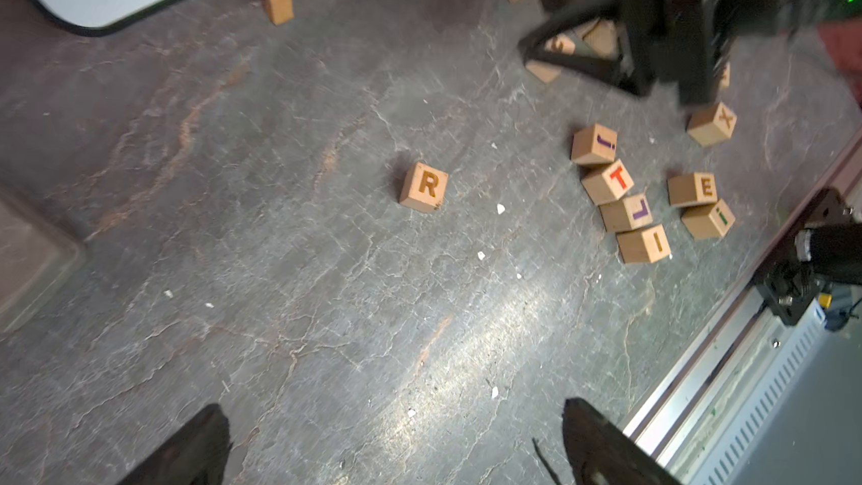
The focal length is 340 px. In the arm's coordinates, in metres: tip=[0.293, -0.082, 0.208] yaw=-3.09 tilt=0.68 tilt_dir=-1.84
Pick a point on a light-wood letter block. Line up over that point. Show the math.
Light-wood letter block: at (424, 188)
Where the gripper would land: (338, 332)
Error right in the picture ≈ 0.066 m
Error up in the picture ≈ 0.109 m
Picture right, in the arm's axes = (cos(yaw), sin(yaw)) = (cos(-3.09), sin(-3.09)) = (-0.999, -0.052)
Picture up, in the arm's axes = (-sin(yaw), cos(yaw)) = (0.052, -0.999)
Move = error right × picture right + error up × picture up = 0.066 × (-0.999, -0.052) + 0.109 × (0.052, -0.999) = (-0.060, -0.112) m
New position = tip + move = (0.293, -0.082) + (-0.060, -0.112) = (0.233, -0.194) m
Length of the move = √((-0.060)² + (-0.112)²) = 0.127 m
Lined up already (within 0.02 m)? 0.127 ≥ 0.02, so no
